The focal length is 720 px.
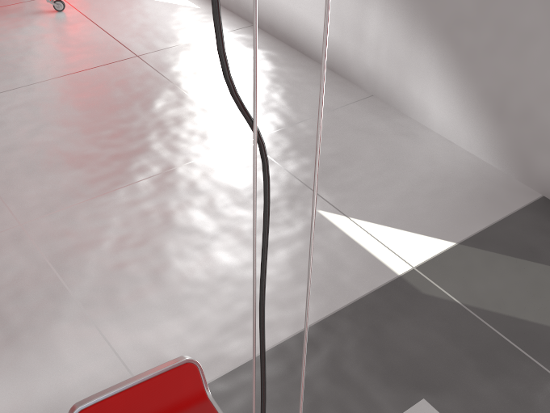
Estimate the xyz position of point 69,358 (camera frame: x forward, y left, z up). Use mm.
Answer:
(3194, 907, -669)

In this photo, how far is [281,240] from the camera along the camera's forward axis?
3.86 meters

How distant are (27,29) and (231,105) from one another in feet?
6.86

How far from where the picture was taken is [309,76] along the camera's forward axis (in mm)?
5405

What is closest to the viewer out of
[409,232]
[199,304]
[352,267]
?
[199,304]

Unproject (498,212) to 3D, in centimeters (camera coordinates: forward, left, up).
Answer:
(410, -129, -4)

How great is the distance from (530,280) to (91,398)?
2.47m

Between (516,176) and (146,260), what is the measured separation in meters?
2.29

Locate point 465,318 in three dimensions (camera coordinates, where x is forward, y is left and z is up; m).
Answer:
(3.43, -0.92, -0.54)

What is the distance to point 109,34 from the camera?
233 inches

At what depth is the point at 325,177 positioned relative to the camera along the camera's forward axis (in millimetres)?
4345

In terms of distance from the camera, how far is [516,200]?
4.20m

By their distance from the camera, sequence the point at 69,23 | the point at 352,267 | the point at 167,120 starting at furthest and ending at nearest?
the point at 69,23 → the point at 167,120 → the point at 352,267

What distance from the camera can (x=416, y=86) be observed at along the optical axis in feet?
15.7

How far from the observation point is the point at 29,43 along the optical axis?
18.8 feet

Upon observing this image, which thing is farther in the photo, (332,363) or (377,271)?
(377,271)

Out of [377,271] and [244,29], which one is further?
[244,29]

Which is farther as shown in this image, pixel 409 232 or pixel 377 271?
pixel 409 232

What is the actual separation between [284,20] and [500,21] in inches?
83.9

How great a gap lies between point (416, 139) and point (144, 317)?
226 cm

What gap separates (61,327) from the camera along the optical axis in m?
3.34

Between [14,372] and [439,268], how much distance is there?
2.10 meters

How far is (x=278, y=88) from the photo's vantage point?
5238mm
